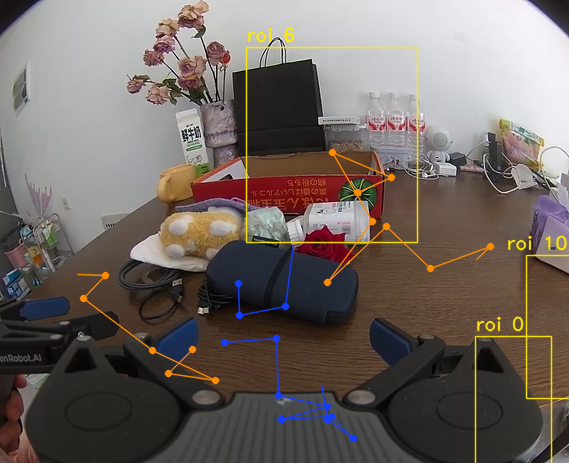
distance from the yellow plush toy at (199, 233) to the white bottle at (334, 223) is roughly 160 mm
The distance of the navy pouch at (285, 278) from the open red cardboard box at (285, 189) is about 210 mm.
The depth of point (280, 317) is 237 mm.
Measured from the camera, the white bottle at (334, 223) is 310 mm away.
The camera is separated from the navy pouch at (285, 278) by 227 mm.
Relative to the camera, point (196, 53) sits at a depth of 701 mm.
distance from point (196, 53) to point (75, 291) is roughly 875 mm
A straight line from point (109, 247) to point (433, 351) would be 531 mm long.
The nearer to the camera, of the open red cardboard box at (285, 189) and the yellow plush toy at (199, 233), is the yellow plush toy.
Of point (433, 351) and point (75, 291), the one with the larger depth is point (75, 291).
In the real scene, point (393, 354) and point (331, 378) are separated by 92 mm, point to point.
